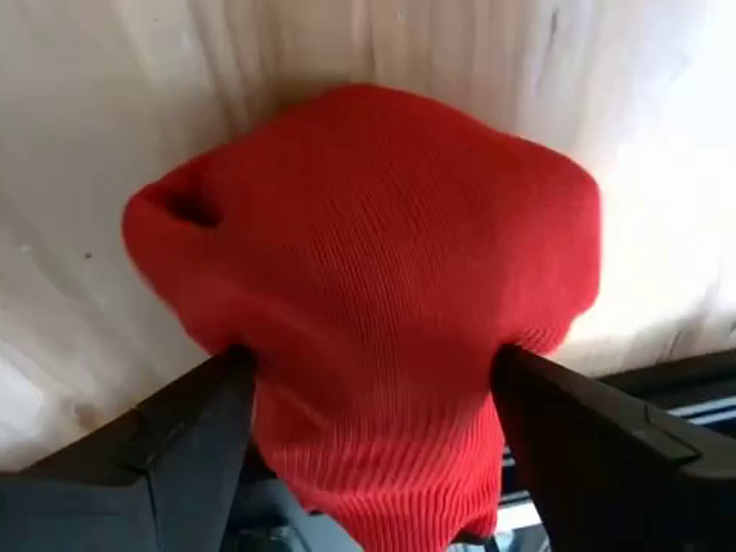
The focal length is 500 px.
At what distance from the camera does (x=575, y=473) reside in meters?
0.079

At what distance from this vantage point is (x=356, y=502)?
0.357 feet

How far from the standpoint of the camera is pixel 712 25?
0.394 ft

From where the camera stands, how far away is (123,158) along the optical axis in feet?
0.360

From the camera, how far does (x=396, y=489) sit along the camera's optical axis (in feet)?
0.353

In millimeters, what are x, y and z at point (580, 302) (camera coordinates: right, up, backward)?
(48, -6, -117)

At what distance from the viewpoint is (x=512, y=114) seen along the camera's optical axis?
127 mm

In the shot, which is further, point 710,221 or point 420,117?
point 710,221

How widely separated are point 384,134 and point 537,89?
4.6cm

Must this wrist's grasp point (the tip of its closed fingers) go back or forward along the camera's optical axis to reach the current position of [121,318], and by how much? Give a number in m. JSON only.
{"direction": "forward", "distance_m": 0.036}

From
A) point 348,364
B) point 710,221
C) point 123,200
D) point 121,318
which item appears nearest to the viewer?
point 348,364

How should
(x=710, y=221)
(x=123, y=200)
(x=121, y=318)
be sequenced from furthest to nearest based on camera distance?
(x=710, y=221)
(x=121, y=318)
(x=123, y=200)

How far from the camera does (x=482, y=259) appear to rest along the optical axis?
0.094m

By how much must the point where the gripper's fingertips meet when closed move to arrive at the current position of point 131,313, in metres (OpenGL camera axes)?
(-0.075, 0.007, -0.036)

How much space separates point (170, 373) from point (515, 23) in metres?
0.151

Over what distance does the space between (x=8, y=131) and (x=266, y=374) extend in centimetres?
7.6

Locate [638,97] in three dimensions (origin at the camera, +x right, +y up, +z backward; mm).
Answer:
(69, 46, -131)

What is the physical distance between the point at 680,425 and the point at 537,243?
0.133 feet

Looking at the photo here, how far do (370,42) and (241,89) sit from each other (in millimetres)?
29

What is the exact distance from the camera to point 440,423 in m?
0.103

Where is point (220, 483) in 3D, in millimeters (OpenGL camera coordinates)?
(-25, -34, -80)

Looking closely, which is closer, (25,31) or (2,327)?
(25,31)

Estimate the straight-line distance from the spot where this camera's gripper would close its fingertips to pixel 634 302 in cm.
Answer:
13.7

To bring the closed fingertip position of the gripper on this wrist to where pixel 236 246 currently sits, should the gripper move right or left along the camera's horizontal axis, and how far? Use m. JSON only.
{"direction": "left", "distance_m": 0.027}

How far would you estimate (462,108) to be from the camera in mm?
122

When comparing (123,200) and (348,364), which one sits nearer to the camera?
(348,364)

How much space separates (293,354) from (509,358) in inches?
1.69
